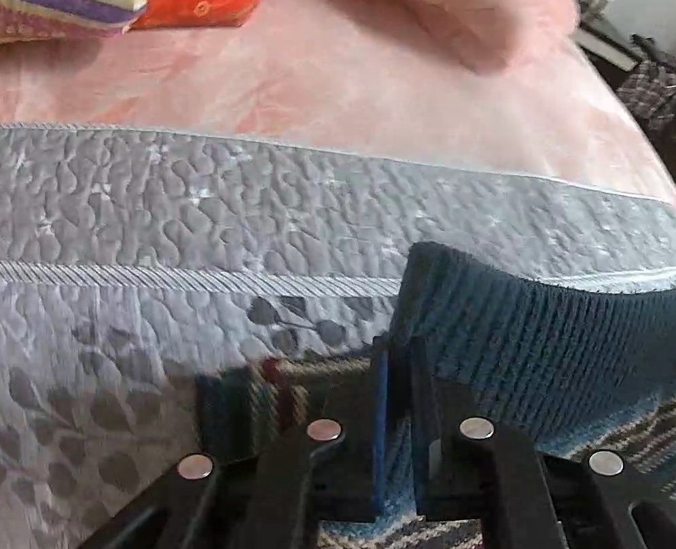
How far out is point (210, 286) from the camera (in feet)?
0.98

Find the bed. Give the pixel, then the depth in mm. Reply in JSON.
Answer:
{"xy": [126, 253], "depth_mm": 290}

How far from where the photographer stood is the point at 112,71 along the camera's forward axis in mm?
369

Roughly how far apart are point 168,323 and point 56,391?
100 mm

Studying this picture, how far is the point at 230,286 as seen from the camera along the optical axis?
0.31 metres

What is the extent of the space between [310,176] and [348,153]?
0.06m

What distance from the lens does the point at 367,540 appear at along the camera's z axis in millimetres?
159

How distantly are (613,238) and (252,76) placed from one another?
514 millimetres

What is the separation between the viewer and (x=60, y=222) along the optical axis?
0.28 m

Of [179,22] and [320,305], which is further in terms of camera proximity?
[179,22]

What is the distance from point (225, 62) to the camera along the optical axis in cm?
42.8

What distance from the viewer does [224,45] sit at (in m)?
0.44

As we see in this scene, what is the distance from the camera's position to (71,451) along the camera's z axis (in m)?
0.21

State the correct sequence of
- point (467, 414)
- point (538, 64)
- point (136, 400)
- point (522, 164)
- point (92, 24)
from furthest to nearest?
point (538, 64) → point (522, 164) → point (92, 24) → point (136, 400) → point (467, 414)

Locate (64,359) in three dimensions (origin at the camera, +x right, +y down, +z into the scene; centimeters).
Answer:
(-19.1, 6.2, 24.0)

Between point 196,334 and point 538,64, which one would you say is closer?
point 196,334

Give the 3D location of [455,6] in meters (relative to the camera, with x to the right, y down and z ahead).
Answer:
(0.166, -0.401, 0.513)

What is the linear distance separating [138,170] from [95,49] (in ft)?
0.68
